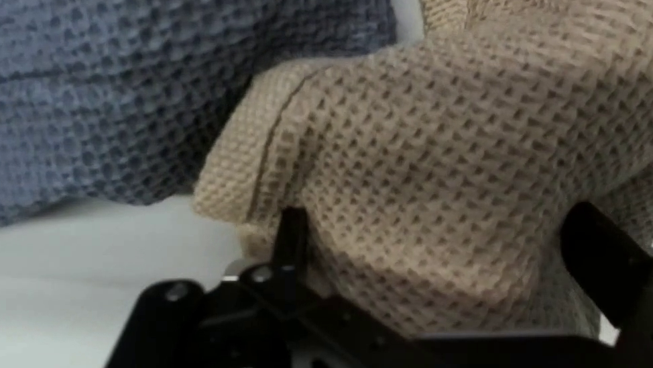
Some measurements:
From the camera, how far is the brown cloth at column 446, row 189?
0.126 m
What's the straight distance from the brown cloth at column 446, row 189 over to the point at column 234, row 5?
0.073 m
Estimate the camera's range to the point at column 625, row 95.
0.117 m
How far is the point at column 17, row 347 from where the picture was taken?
0.219 m
